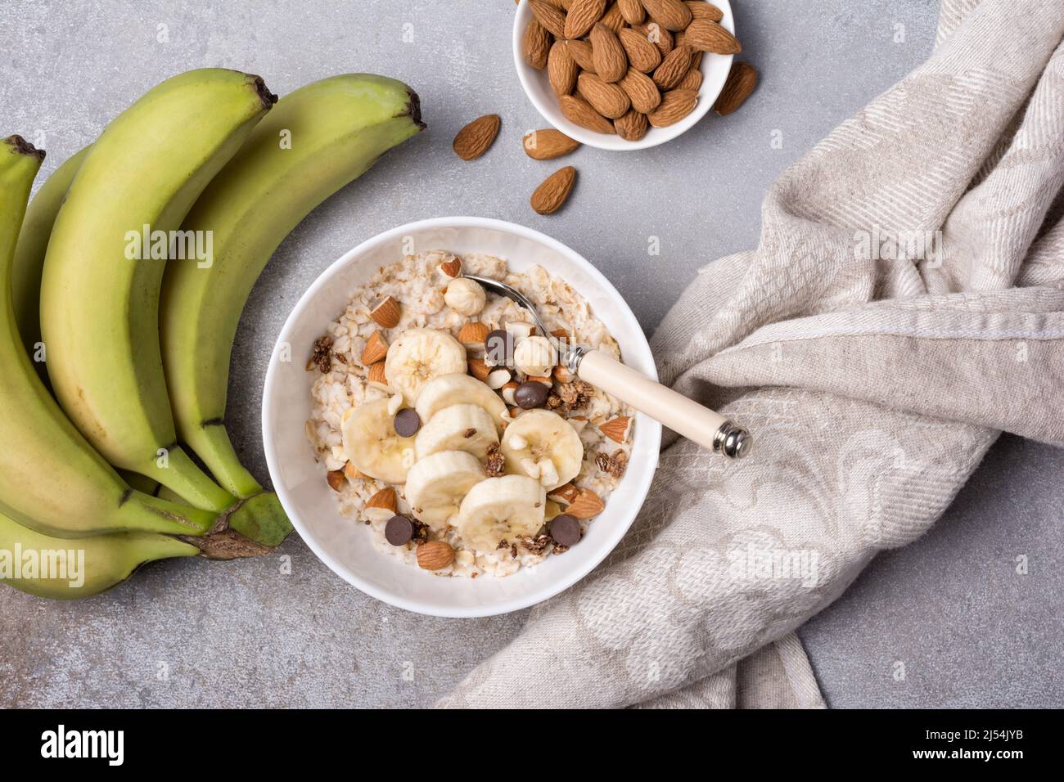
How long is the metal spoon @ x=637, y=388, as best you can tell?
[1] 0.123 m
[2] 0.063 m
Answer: 1
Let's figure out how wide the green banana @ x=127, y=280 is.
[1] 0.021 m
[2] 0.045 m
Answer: 2
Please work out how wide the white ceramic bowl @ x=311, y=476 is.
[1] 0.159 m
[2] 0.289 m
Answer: 1
